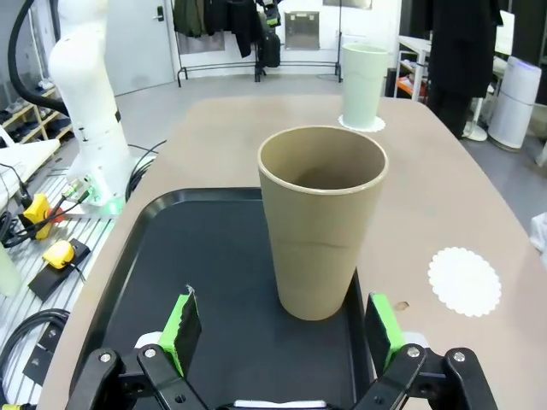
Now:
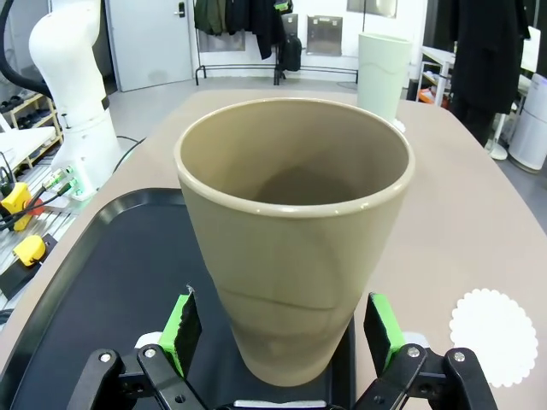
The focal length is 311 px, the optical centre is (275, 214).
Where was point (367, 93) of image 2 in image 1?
[351, 98]
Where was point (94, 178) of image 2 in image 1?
[111, 184]
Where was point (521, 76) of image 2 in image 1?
[497, 59]
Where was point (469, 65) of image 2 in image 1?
[444, 56]
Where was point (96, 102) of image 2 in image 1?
[110, 116]
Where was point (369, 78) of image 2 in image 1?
[352, 85]
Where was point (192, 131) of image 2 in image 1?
[262, 152]
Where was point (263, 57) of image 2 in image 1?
[243, 55]
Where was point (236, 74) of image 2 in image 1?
[217, 74]
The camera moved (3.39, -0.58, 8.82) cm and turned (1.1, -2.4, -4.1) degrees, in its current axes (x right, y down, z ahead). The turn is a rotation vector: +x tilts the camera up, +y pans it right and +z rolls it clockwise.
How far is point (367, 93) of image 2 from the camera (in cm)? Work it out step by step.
In image 1: (351, 98)
Lens distortion: too large to triangulate
Depth by eye ≈ 45.7 cm
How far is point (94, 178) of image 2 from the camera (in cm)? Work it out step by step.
In image 1: (111, 184)
Lens distortion: too large to triangulate
Depth by eye ≈ 55.6 cm
